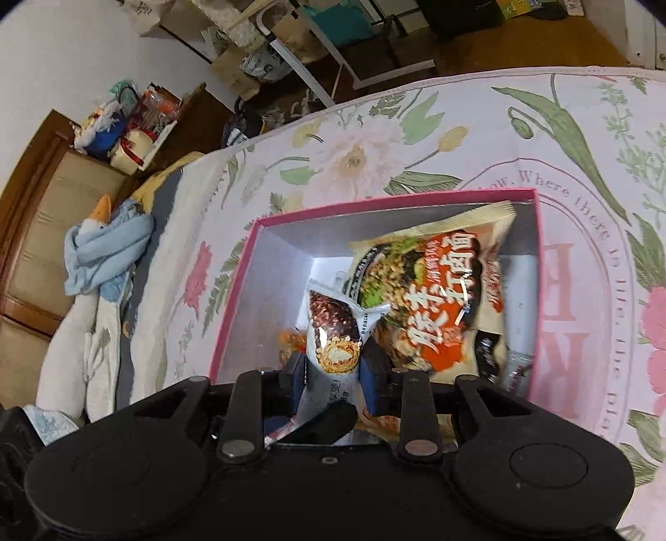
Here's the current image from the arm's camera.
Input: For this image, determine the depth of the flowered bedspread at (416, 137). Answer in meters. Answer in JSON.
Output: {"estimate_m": 0.382}
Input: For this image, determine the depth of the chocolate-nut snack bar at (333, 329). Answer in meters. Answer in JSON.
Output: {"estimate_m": 0.132}
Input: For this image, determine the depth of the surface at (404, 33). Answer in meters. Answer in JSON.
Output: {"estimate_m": 1.193}
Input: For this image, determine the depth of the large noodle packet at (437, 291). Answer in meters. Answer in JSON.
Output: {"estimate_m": 0.184}
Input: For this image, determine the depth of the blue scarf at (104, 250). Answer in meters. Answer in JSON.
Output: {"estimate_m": 0.743}
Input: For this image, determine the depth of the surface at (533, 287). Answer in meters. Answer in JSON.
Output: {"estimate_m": 0.239}
